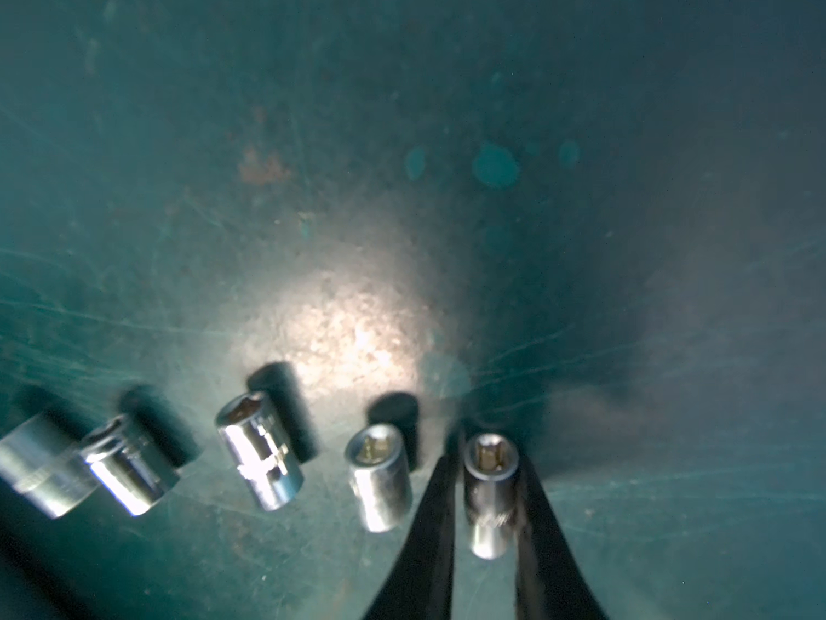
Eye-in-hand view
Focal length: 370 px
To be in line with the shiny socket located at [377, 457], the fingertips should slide 2.1 centimetres left.
